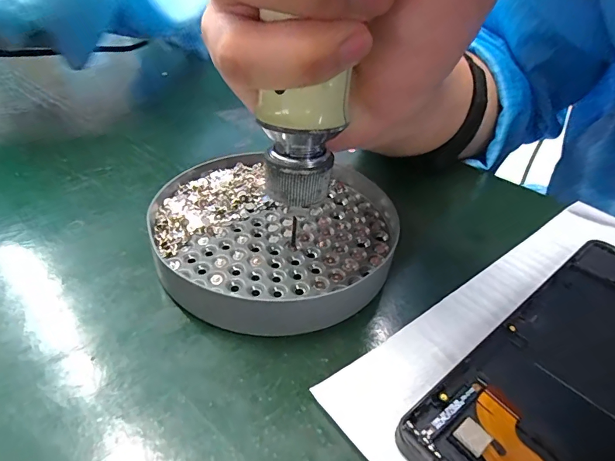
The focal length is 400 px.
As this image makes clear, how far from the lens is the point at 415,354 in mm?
152

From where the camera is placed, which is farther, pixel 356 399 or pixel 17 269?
pixel 17 269

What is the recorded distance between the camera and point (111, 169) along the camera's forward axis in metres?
0.250

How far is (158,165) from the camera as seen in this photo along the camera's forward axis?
257 millimetres

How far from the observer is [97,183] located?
23.7 cm

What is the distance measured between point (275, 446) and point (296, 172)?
3.68 inches

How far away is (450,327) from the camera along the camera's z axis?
0.165 meters

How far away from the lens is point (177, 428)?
0.404 feet

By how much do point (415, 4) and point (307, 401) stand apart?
131 mm

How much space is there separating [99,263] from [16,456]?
87 millimetres

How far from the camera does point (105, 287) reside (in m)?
0.169

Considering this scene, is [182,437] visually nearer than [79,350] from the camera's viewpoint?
Yes

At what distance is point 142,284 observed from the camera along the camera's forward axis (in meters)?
0.172

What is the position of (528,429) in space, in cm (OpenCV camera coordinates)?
(7.0, 6.3, 13.3)

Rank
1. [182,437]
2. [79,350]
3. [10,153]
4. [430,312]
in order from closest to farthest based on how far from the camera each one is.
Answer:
[182,437]
[79,350]
[430,312]
[10,153]

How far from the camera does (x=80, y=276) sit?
0.569ft

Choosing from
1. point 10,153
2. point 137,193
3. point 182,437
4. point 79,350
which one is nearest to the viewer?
point 182,437

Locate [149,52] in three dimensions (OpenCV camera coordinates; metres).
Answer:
(-0.160, -0.180, 0.393)

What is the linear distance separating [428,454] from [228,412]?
63mm

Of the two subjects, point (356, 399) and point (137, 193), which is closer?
point (356, 399)

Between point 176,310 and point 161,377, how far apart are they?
1.26 inches

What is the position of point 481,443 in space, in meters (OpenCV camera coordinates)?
(0.051, 0.064, 0.123)

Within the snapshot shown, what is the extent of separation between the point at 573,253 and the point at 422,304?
91 mm
